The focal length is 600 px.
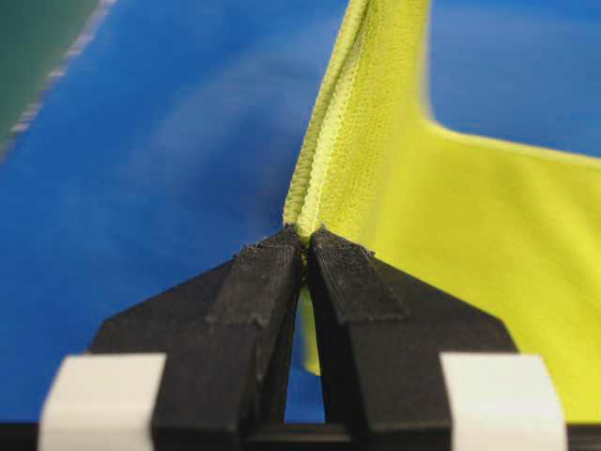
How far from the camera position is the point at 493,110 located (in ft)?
1.051

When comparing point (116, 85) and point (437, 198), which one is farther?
point (116, 85)

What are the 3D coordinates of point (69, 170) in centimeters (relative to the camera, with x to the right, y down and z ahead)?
(-11.8, -2.7, 32.0)

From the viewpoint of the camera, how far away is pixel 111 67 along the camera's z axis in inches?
13.95

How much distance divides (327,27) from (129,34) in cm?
12.2

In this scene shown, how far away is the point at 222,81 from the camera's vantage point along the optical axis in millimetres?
344

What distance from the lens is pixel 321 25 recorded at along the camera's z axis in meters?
0.359

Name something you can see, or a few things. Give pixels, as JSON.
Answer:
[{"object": "hemmed towel", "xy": [376, 141]}]

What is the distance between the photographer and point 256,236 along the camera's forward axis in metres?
0.294

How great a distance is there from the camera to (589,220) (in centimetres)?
27.3

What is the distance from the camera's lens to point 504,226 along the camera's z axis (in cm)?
27.6

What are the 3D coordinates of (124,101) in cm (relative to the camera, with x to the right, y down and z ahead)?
(-9.4, -6.9, 34.1)

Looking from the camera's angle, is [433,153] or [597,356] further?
[433,153]

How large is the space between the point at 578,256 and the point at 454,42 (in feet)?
0.482

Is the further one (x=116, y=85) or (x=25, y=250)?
(x=116, y=85)

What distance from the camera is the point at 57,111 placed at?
1.118ft

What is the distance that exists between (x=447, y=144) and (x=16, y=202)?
225 millimetres

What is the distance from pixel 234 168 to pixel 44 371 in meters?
0.134
